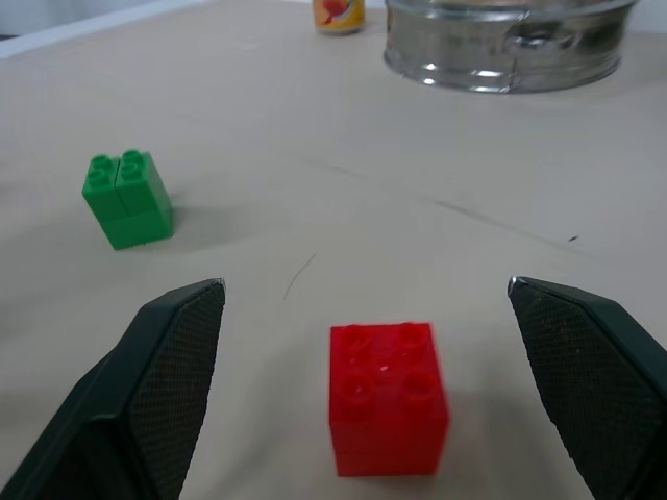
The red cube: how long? 4.3cm
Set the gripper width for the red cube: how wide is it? 2.9cm
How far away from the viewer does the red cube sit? 10.4cm
